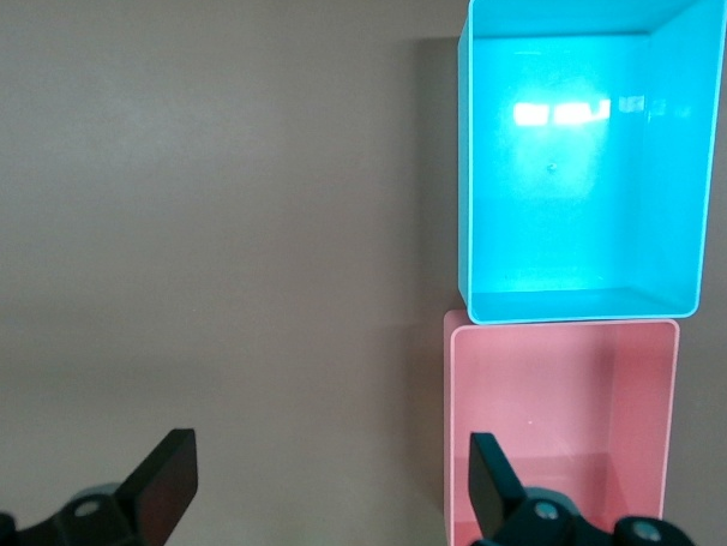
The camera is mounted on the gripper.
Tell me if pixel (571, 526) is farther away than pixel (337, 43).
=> no
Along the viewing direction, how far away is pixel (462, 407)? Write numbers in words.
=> fifty-nine centimetres
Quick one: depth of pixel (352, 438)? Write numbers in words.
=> sixty centimetres
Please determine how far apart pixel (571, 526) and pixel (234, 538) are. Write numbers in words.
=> sixty-five centimetres
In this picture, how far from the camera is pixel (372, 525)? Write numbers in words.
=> sixty-two centimetres
